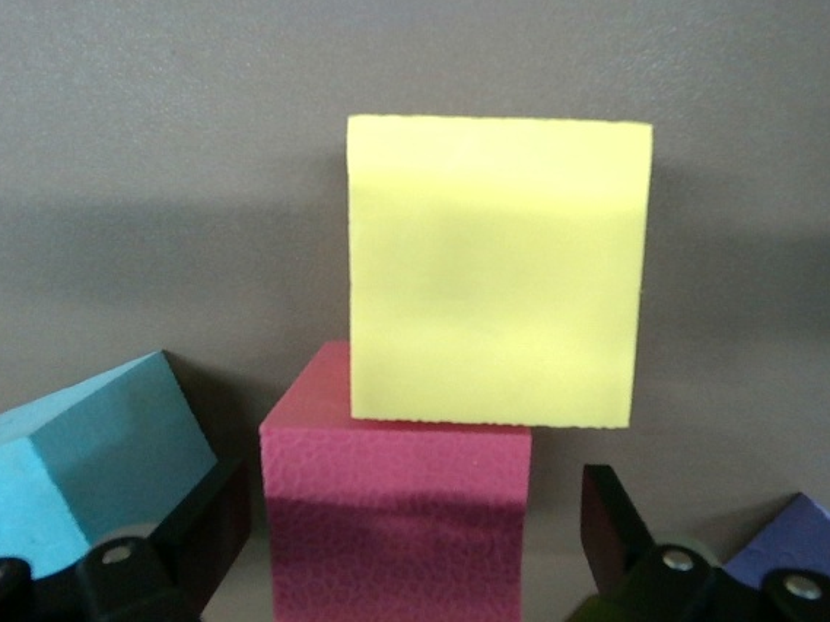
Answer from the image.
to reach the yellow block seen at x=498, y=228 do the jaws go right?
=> Yes
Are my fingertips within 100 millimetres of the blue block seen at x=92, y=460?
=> Yes
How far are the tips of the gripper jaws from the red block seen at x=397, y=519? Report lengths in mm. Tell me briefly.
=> Measured at the fingertips, my distance to the red block seen at x=397, y=519 is 40 millimetres.
